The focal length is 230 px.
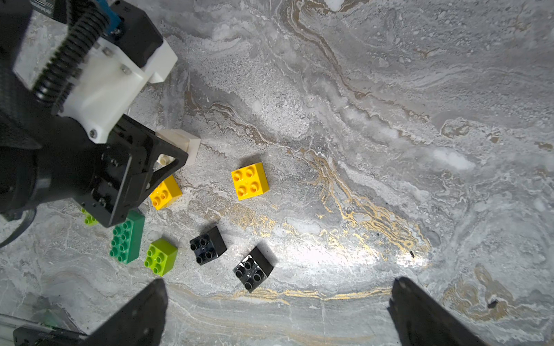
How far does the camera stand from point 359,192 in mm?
237

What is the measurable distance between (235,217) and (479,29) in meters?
0.297

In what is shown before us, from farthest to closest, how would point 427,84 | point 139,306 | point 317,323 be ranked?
point 317,323
point 427,84
point 139,306

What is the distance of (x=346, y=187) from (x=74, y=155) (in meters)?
0.235

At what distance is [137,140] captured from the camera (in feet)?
0.675

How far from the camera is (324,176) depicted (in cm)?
24.8

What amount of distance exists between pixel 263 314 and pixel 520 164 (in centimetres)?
29.8

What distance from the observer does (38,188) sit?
0.540 ft

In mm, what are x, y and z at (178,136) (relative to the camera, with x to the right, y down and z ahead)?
(-124, -44, 295)

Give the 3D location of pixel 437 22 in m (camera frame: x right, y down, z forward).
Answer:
(0.142, -0.125, 0.195)

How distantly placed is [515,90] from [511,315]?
7.19 inches

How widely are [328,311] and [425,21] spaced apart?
0.288 metres

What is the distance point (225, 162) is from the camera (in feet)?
0.940

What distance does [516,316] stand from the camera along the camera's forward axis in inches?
8.08

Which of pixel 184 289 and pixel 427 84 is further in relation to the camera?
pixel 184 289

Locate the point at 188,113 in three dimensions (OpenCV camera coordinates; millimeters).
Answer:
(-112, -72, 297)

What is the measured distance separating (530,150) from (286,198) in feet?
0.719

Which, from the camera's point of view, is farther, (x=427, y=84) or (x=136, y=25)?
(x=427, y=84)

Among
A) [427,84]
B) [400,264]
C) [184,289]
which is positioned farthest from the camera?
[184,289]

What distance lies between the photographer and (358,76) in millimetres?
223

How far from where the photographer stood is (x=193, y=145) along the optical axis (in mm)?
299

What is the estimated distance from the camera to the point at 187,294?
333 millimetres

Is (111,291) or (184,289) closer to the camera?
(184,289)
